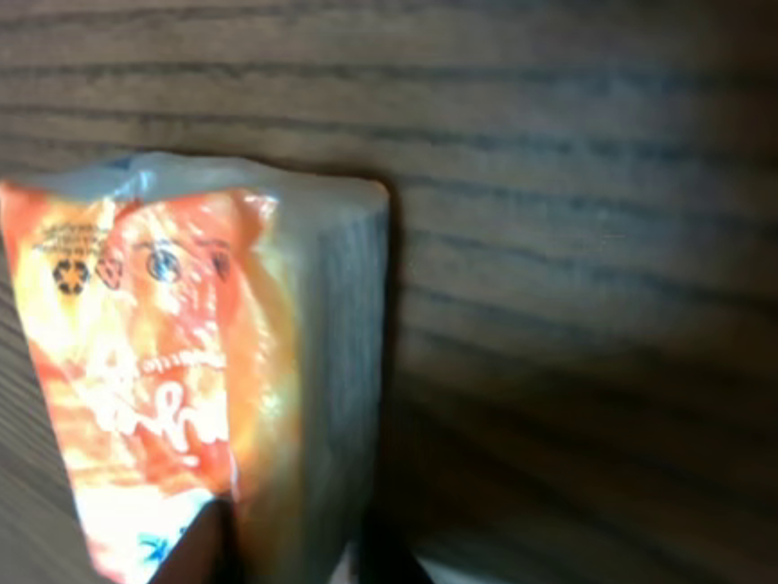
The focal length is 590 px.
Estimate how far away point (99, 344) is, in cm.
8.1
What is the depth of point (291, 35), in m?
0.08
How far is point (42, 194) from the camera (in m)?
0.08
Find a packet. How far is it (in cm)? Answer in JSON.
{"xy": [198, 261], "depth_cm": 6.7}
